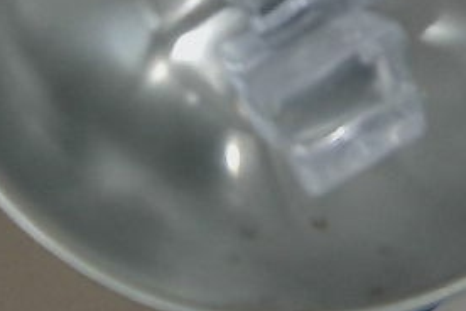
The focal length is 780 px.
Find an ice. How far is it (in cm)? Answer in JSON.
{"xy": [330, 93], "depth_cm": 12.2}
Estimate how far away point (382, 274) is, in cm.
10.6
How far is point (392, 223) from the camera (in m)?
0.113
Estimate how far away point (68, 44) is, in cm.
12.7
